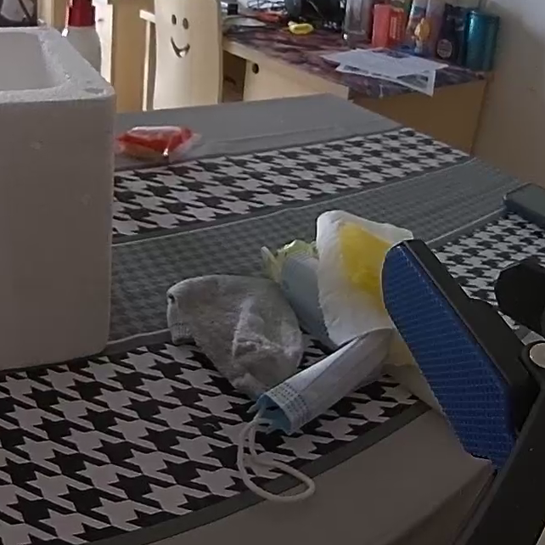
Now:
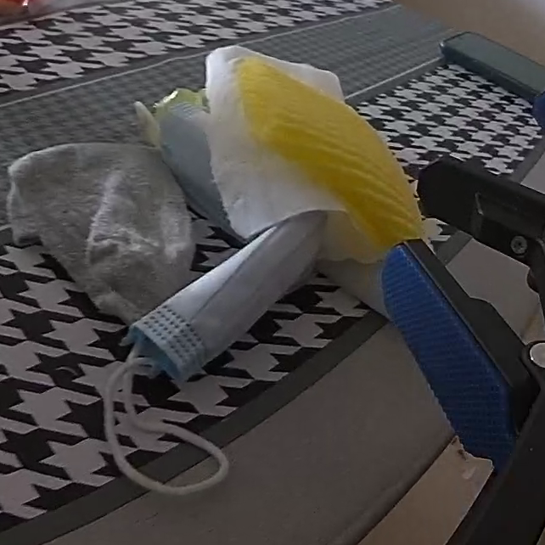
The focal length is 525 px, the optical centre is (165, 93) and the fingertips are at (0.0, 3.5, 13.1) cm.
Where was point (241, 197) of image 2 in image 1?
[337, 318]
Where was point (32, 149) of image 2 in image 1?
[183, 276]
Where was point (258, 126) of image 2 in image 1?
[352, 272]
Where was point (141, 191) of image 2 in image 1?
[267, 311]
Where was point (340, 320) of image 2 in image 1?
[397, 405]
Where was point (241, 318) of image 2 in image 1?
[331, 394]
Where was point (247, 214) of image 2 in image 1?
[340, 329]
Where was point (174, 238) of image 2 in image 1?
[290, 343]
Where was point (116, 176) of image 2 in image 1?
[249, 300]
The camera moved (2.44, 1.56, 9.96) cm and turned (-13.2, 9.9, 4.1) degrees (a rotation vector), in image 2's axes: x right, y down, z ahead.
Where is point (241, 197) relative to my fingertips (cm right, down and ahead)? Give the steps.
Same point in image 1: (337, 318)
Lens distortion: too large to triangulate
Depth by eye ≈ 18.7 cm
Right of the camera = (x - centre x) · depth / focal length = (241 - 165) · 18.7 / 525 = 2.7 cm
Down from the camera = (y - centre y) · depth / focal length = (197 - 93) · 18.7 / 525 = 3.7 cm
Offset = (right, down, depth) - fingertips = (2.7, 3.7, 18.7) - (0.0, 3.5, 13.1) = (2.7, 0.2, 5.6) cm
Would closing now pinch that exact spot? no
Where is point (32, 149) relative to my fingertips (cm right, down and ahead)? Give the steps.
Same point in image 1: (183, 276)
Lens distortion: small
Corrected for the turn = (183, 276) rotated by (13.2, -9.9, -4.1) degrees = (101, 151)
Disparity in x = 101 - 32 = 69 px
Pixels from centre = 101 - 165 = -64 px
Depth = (focal length · move right - pixels from centre · move ahead) / disparity = (525 · 2.44 - (-64) · 9.96) / 69 = (1281 - (-637.44)) / 69 = 1918.44 / 69 = 27.8 cm
Right of the camera ≈ -7.2 cm
Down from the camera ≈ 3.1 cm
Offset = (right, down, depth) - fingertips = (-7.2, 3.1, 27.8) - (0.0, 3.5, 13.1) = (-7.2, -0.4, 14.7) cm
Would closing now pinch that exact spot? no
